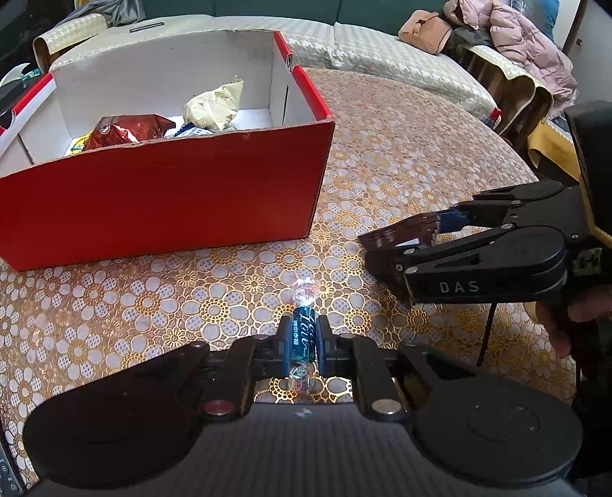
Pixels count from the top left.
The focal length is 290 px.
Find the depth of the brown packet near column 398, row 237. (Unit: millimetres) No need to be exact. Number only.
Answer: 189
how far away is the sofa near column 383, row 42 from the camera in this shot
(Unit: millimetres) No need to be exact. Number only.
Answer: 889
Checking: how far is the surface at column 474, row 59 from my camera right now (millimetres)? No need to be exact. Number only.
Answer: 910
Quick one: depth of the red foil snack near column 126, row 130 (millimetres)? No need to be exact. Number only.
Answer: 207
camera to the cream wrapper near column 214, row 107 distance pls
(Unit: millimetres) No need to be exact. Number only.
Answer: 249
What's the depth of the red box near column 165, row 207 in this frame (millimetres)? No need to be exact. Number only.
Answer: 153
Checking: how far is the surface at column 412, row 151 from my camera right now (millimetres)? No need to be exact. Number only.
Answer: 325
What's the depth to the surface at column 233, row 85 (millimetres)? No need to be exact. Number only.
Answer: 251
